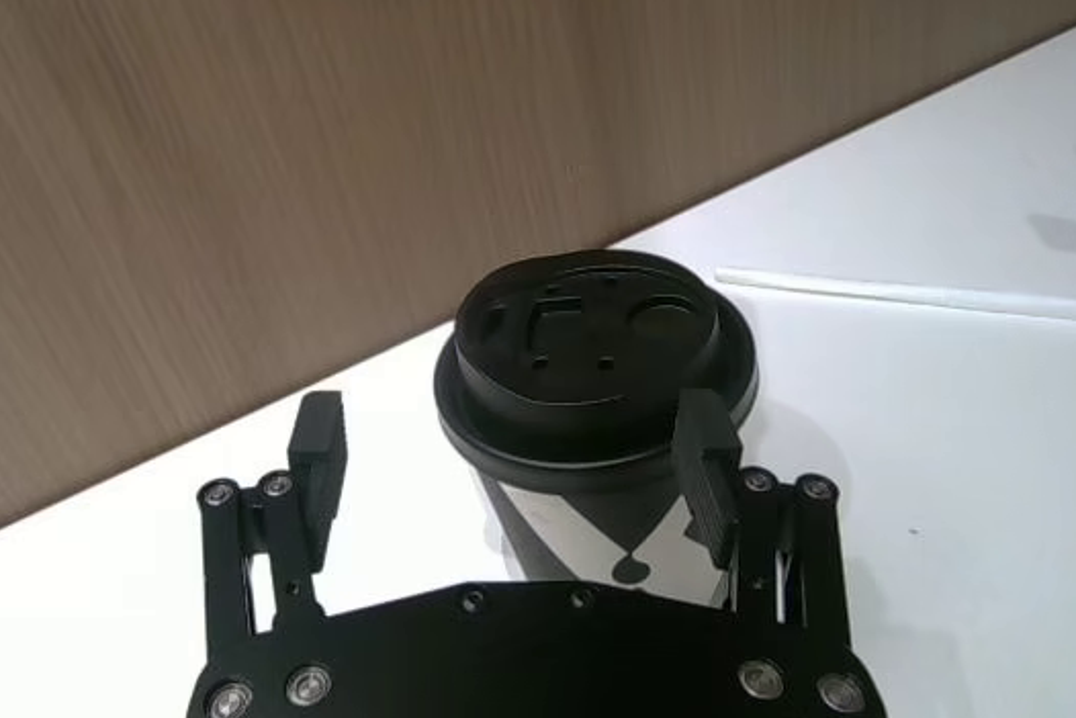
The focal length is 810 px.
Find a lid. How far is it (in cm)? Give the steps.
Position in the image: (571, 354)
Edge pixels: (435, 384), (751, 349)
Size in the image = √((751 - 435)² + (384 - 349)²) = 318 px
True size ≈ 7.8 cm
Distance from the camera = focal length · true size / size in the image = 810 · 7.8 / 318 = 19.9 cm
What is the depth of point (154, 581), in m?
0.32
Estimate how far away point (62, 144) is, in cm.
31.1
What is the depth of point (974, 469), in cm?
25.9
